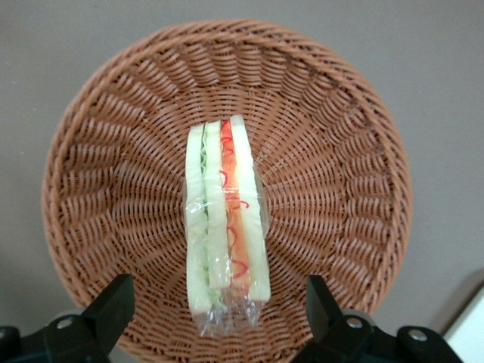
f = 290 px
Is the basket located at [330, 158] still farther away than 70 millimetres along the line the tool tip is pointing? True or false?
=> true
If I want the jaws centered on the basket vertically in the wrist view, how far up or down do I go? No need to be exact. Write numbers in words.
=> up: fifty-nine millimetres
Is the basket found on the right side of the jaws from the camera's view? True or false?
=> true
